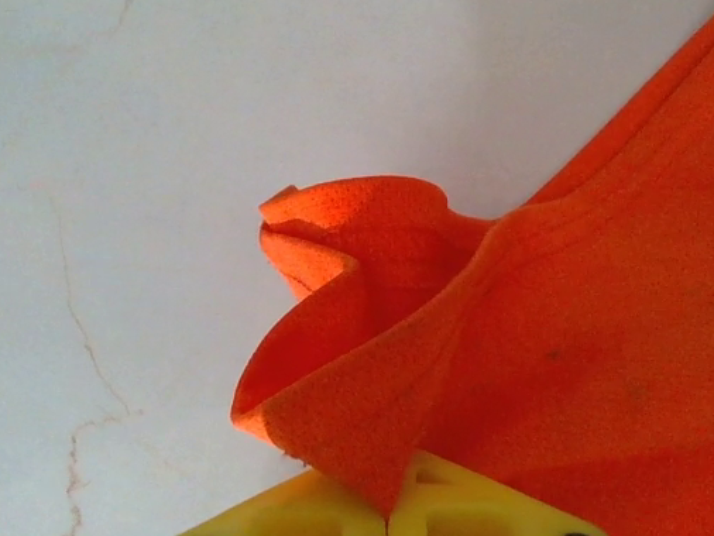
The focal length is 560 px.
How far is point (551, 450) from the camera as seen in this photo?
154 mm

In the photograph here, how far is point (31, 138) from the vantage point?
0.219 meters

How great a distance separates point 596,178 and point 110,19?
0.185 metres

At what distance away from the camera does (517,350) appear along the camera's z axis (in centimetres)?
16.2

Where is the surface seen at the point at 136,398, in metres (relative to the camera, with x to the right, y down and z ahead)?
(-0.080, 0.047, 0.203)

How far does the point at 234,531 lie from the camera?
66mm

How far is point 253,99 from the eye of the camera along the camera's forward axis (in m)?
0.198

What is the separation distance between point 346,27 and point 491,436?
0.465 feet

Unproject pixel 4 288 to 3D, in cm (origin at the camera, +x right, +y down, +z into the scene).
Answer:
(-13.6, 0.8, 21.9)

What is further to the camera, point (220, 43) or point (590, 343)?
point (220, 43)

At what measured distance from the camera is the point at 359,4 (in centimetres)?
19.0

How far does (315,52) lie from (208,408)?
12.9cm

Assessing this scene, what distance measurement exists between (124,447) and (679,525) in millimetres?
182

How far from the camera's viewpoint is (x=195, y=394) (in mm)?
197

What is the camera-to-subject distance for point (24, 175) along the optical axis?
219mm

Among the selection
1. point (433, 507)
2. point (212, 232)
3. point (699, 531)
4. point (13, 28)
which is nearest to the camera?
point (433, 507)

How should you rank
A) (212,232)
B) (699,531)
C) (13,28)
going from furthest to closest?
(13,28) > (212,232) > (699,531)

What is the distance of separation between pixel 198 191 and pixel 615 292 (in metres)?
0.143

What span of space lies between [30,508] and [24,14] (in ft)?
0.626

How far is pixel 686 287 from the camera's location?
0.154 m

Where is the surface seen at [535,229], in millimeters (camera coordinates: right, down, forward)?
(53, -11, 162)

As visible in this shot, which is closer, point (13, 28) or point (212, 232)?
point (212, 232)

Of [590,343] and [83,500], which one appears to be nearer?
[590,343]
